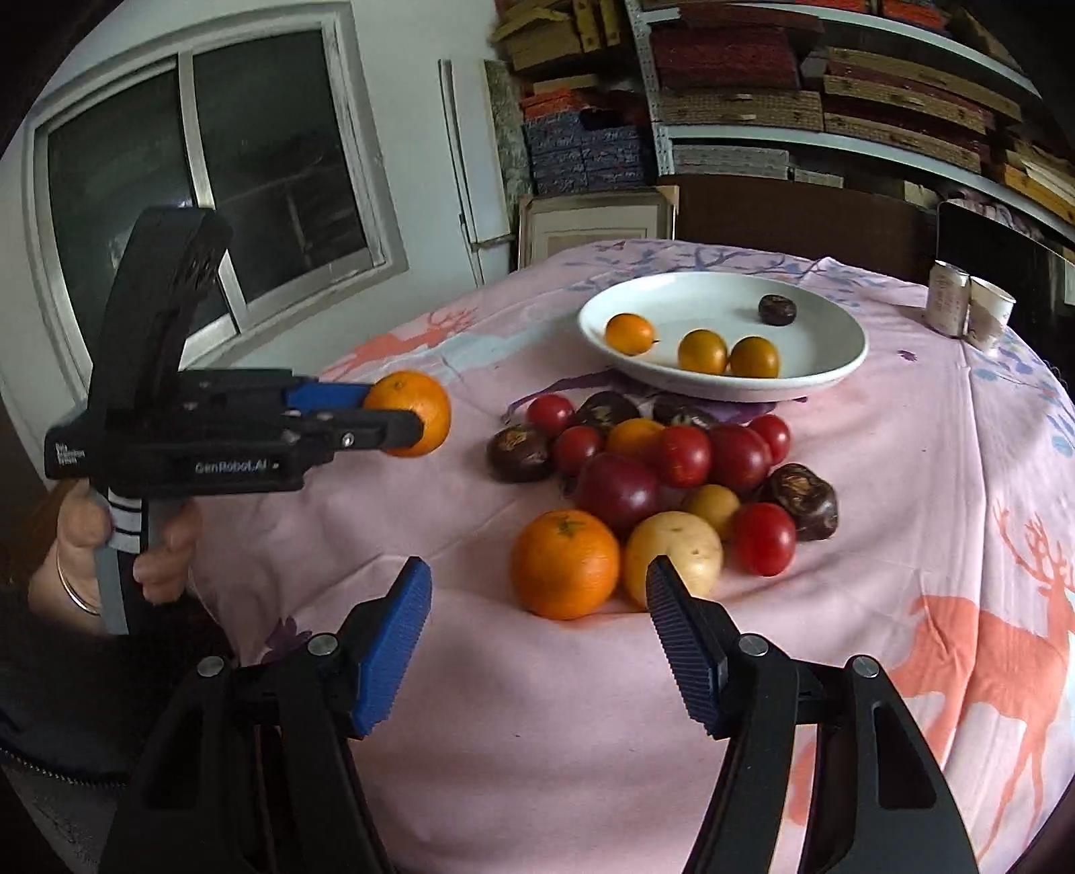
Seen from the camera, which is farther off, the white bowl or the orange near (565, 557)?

The white bowl

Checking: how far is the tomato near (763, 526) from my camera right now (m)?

0.154 metres

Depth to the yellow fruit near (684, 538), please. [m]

0.150 metres

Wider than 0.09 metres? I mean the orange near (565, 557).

No

